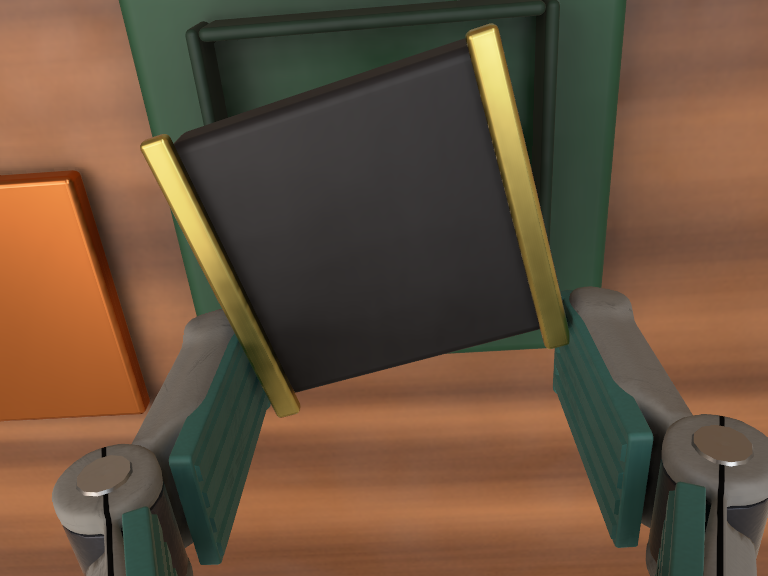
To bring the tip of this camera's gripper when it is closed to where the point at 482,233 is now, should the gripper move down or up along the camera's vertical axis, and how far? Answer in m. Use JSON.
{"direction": "up", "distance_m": 0.028}

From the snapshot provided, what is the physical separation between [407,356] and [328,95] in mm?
52

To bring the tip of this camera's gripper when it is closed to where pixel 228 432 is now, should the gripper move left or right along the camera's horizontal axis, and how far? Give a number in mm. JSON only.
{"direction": "left", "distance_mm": 32}

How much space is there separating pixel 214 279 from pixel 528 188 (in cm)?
5.7

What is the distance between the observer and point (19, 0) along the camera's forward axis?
6.90 inches

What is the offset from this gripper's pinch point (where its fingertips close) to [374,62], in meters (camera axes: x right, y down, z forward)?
(-0.007, -0.073, 0.031)

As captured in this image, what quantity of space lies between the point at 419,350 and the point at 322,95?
0.169ft

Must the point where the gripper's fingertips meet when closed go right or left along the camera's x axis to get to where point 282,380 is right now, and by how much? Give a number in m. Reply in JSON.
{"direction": "left", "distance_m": 0.025}

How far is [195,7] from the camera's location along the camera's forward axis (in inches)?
6.32

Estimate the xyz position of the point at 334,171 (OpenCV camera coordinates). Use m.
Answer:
(-0.008, -0.020, 0.116)

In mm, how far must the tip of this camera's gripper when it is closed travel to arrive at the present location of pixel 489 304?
22

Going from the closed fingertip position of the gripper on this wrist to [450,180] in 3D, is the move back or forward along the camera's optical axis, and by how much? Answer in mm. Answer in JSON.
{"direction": "back", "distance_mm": 19}

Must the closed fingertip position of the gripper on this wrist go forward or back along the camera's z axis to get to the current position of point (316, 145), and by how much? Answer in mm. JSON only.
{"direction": "back", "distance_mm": 21}

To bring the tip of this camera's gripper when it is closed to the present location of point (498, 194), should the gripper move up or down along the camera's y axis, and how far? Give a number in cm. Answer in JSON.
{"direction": "up", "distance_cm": 3.4}

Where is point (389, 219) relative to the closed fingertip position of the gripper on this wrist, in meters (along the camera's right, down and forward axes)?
(-0.004, -0.030, -0.015)

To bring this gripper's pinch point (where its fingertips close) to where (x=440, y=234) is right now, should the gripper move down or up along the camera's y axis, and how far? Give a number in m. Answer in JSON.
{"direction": "up", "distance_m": 0.028}

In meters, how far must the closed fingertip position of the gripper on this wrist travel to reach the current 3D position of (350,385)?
0.101

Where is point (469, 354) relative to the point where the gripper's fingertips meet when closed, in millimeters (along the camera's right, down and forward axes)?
(24, 4, 91)

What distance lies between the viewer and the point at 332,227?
121mm

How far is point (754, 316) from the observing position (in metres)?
0.218
